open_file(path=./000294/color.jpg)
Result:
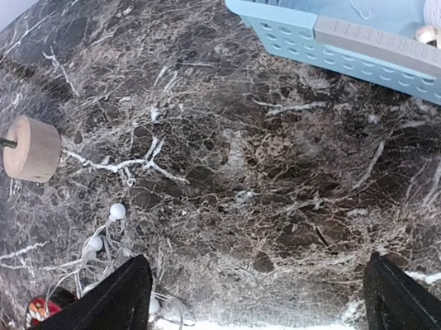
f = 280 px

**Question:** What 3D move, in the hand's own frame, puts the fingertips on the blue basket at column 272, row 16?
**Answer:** 0.009 m to the right / 0.081 m up / 0.107 m forward

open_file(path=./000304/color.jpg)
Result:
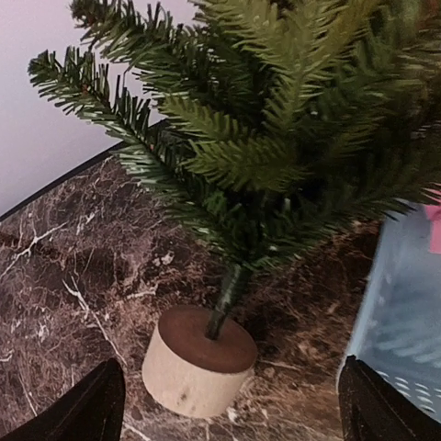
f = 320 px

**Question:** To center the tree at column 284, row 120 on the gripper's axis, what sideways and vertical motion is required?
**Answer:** 0.024 m to the right / 0.069 m up

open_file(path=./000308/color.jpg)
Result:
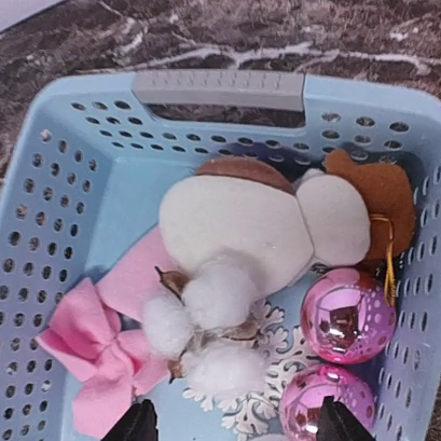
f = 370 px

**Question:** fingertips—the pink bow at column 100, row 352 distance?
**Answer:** around 0.145 m

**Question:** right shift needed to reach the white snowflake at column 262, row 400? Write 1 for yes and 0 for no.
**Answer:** 1

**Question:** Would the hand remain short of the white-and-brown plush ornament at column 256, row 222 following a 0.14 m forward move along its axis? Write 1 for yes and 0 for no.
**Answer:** 0

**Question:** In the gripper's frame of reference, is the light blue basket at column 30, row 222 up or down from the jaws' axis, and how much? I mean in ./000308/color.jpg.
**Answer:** 0.014 m up

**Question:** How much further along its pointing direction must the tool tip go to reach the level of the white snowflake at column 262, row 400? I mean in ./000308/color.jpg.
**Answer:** around 0.073 m

